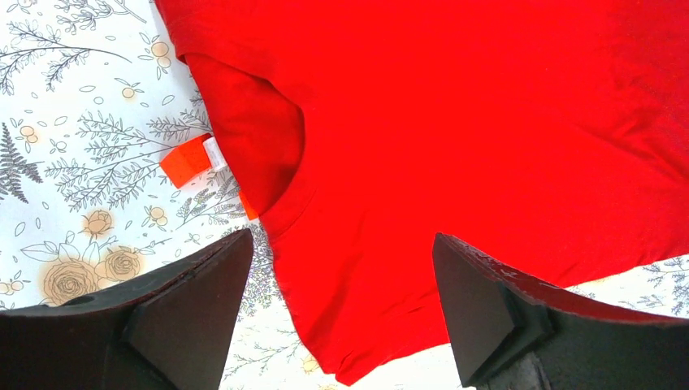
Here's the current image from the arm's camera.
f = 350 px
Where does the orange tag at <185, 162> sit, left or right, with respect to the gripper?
left
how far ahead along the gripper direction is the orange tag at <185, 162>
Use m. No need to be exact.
0.11
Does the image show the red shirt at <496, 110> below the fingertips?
no
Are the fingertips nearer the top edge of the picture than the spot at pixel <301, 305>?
yes
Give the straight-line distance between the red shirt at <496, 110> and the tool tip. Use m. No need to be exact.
0.25
